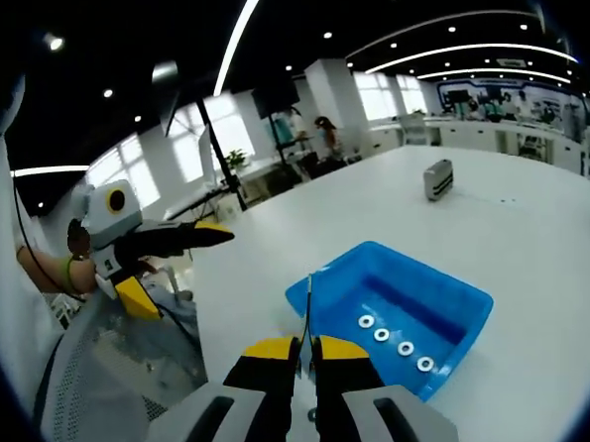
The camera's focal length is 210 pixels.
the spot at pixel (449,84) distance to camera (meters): 3.99
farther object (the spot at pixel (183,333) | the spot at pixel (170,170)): spot at pixel (170,170)
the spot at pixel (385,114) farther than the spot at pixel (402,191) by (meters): 4.22
